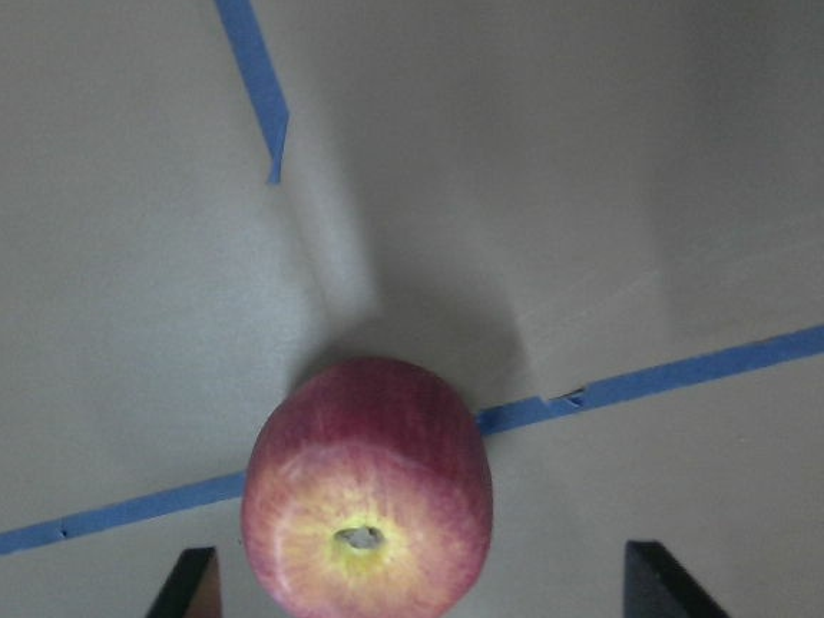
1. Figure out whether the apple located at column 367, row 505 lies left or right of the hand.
left
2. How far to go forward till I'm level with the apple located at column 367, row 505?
1.6 centimeters
